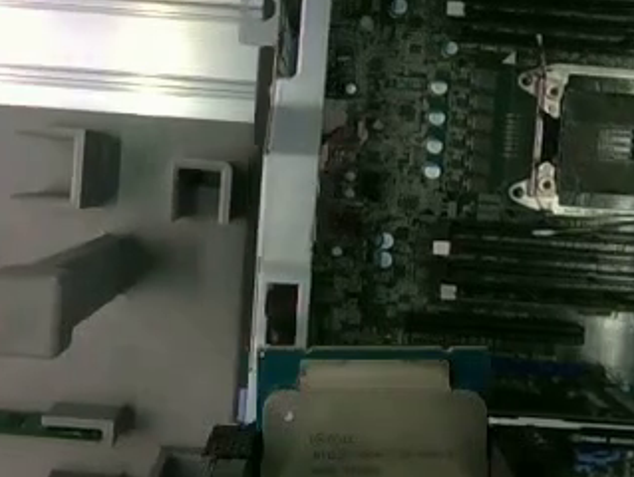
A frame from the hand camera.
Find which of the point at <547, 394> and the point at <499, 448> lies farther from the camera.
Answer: The point at <547, 394>.
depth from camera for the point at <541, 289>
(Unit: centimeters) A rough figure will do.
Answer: 40 centimetres.
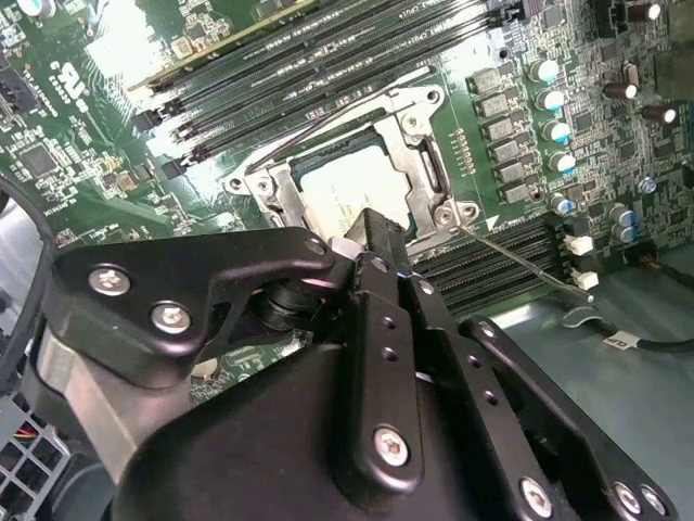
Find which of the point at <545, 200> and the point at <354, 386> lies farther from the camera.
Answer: The point at <545, 200>.
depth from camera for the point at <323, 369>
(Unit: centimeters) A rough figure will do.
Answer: 8 centimetres.
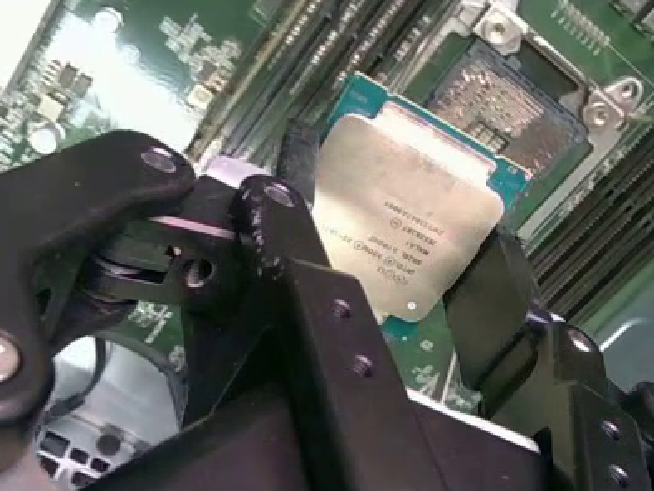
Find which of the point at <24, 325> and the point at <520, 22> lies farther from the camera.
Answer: The point at <520, 22>.
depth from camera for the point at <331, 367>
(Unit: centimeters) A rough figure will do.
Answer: 7 centimetres.
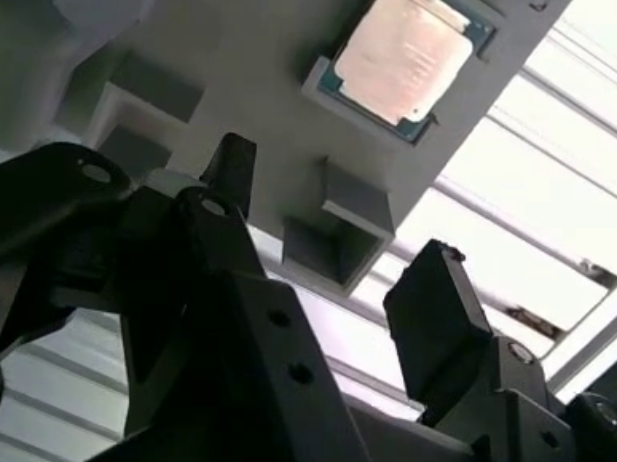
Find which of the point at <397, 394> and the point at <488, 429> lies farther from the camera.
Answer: The point at <397, 394>.
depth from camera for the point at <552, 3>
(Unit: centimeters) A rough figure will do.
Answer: 25 centimetres.
